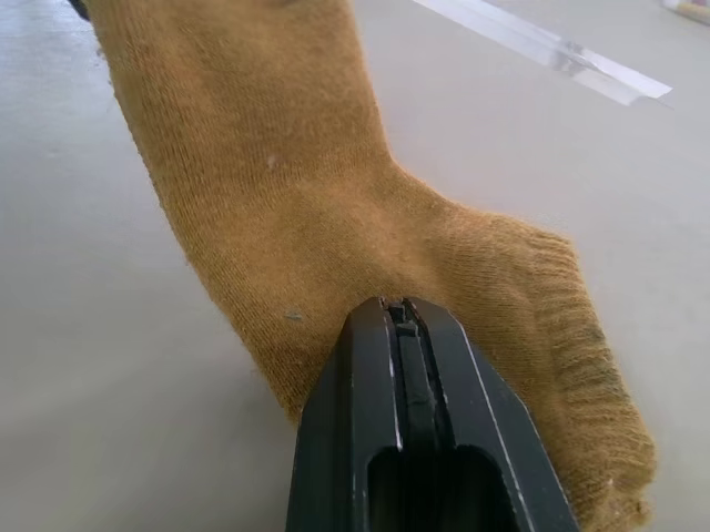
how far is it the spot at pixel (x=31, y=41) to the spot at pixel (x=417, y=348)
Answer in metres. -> 0.239 metres
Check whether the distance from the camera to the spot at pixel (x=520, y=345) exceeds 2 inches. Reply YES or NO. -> YES
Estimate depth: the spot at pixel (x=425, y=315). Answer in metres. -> 0.080 metres
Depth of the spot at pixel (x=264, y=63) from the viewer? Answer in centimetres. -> 11.2 centimetres
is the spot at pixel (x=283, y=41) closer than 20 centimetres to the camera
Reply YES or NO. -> YES
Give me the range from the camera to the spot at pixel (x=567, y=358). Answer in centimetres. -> 9.4 centimetres
